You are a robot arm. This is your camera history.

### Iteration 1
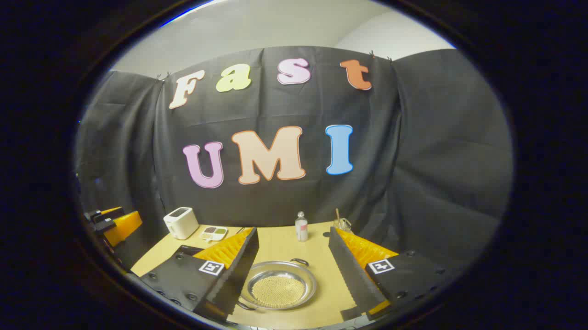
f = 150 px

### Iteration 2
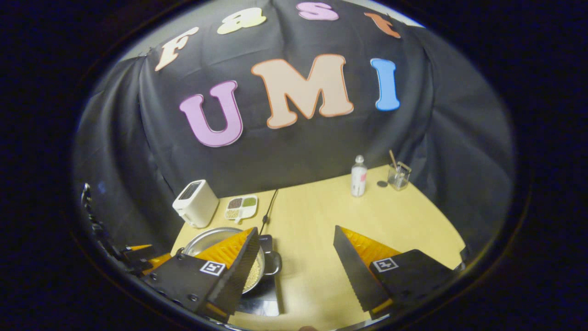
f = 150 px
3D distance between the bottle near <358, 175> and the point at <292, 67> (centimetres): 53.3
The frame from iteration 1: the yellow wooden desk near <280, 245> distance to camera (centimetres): 65.6
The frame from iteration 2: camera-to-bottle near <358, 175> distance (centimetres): 52.2
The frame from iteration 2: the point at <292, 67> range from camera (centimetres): 43.0
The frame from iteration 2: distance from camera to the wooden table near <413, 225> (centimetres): 36.0
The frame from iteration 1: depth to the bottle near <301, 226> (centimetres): 66.4
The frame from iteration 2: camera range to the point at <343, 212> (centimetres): 52.5
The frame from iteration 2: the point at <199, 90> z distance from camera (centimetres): 42.6
